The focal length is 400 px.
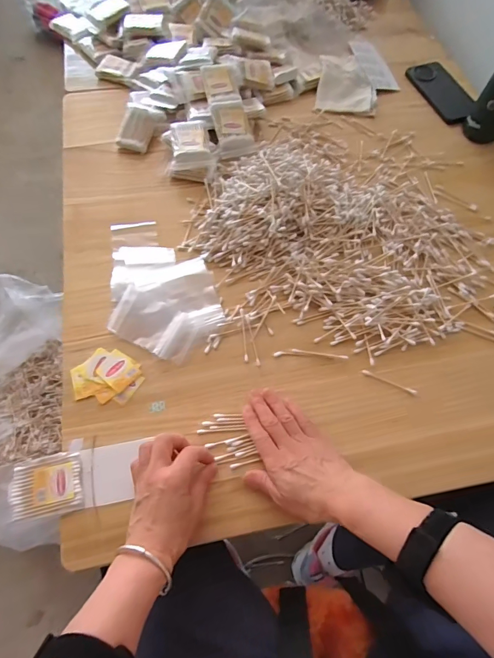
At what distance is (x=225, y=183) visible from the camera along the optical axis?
0.600 m

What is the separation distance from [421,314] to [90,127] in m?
0.620

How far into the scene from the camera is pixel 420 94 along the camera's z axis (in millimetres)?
715

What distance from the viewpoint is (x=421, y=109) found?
700 mm

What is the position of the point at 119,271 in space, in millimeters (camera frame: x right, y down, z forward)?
(-173, -78, 540)

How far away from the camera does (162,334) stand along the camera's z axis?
0.512m

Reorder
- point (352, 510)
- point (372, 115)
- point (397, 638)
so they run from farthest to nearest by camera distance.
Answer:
point (372, 115) > point (397, 638) > point (352, 510)

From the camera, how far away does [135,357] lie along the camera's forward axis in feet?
1.648

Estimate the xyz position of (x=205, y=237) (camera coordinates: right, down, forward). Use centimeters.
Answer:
(-6.1, -13.3, 57.7)

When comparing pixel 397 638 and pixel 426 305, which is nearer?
pixel 397 638

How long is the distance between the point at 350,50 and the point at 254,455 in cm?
77.6

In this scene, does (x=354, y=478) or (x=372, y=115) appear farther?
(x=372, y=115)

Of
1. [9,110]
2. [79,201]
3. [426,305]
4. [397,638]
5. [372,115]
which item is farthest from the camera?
[9,110]

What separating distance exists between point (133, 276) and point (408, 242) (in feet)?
1.284

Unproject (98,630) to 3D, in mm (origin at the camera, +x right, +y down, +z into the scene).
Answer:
(-112, 228, 301)

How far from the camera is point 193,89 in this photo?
664mm

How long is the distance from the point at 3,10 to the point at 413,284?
2102 millimetres

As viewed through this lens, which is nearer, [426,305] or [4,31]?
[426,305]

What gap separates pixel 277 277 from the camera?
546 mm

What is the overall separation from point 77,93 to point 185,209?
32.6cm

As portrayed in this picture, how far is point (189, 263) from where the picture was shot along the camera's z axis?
0.553m

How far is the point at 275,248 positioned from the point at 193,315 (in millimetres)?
148

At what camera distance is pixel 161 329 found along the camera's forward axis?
514mm
